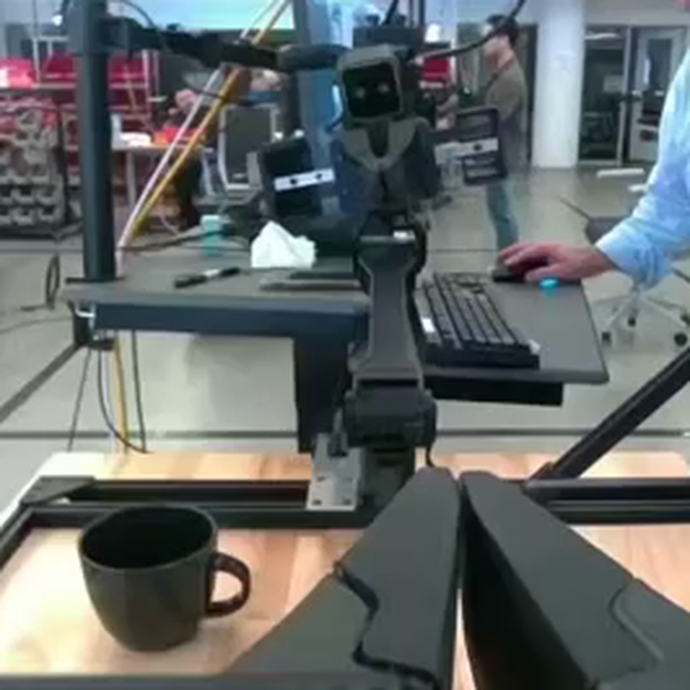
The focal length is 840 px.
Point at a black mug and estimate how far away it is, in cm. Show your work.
Position in the image: (133, 600)
Opposite edges: (97, 609), (217, 533)
Apparent span = √((217 − 97)² + (609 − 533)²) = 142 px
True span ≈ 10.6 cm
Depth = focal length × true span ÷ apparent span = 840 × 10.6 ÷ 142 = 62.7 cm
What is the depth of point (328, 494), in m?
0.852
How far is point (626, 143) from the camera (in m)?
4.142
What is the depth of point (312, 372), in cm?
107.4
